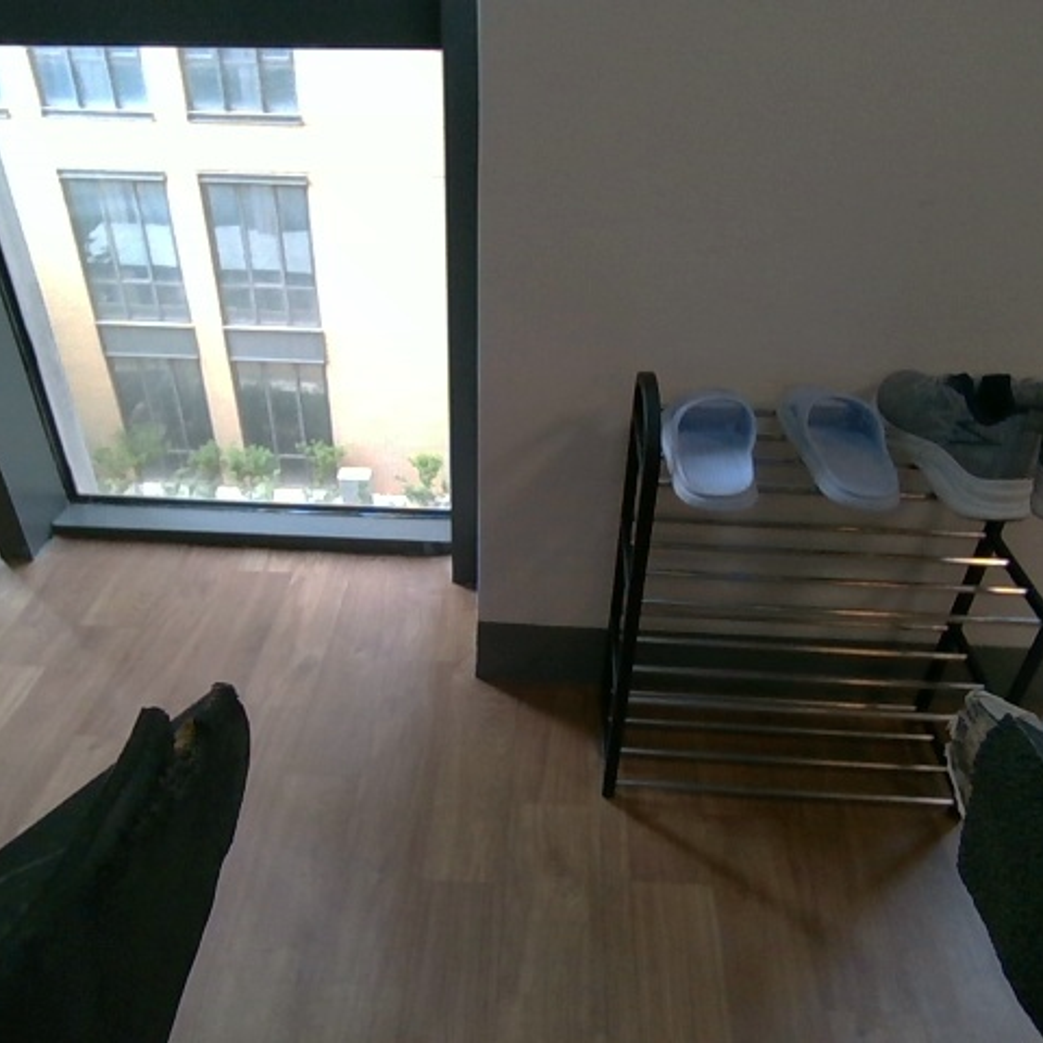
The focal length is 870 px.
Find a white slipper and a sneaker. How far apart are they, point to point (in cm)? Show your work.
White slipper: pixel (835, 433), depth: about 90.9 cm
Sneaker: pixel (965, 433), depth: about 83.3 cm
Gap in the image plane: about 9.9 cm
Depth gap = 90.9 - 83.3 = 7.6 cm
Distance = sqrt(gap in the image plane^2 + depth gap^2) = sqrt(9.9^2 + 7.6^2) = 12.5 cm
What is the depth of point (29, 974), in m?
0.062
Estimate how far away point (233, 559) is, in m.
1.456
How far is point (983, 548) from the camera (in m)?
1.096
